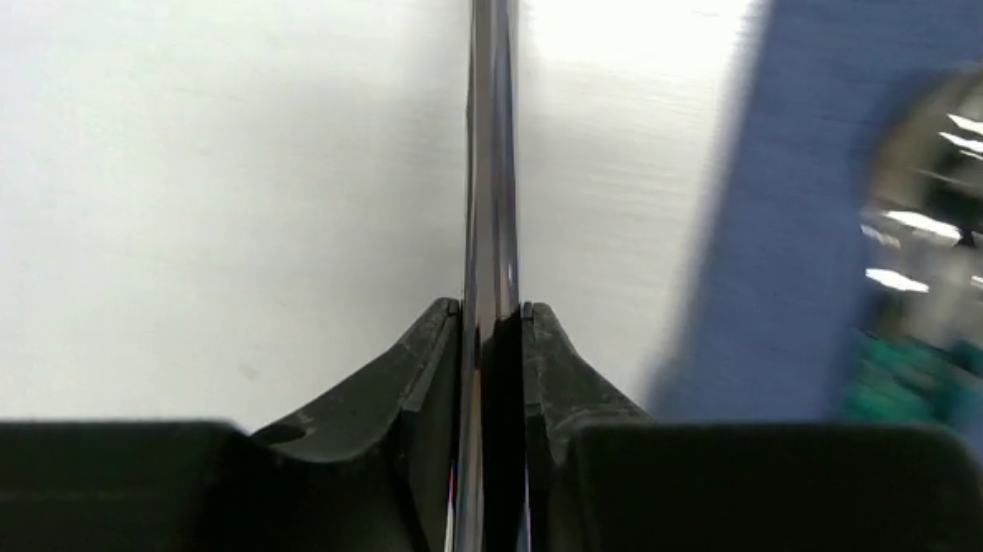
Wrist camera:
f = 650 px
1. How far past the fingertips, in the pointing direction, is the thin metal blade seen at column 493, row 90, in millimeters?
100
